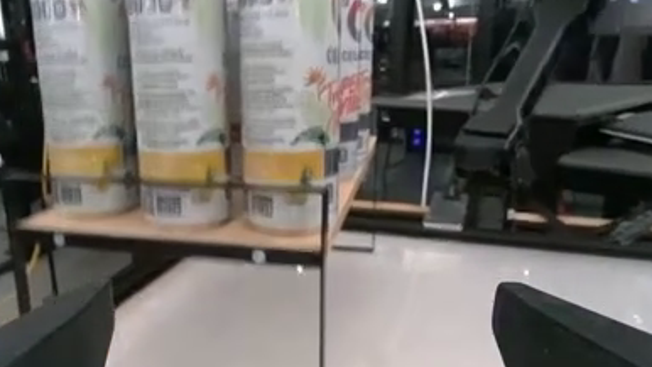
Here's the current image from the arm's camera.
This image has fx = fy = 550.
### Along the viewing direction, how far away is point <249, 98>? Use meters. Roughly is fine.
0.30 m.

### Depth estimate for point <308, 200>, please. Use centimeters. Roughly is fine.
29 cm.

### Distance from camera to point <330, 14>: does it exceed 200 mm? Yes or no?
Yes.

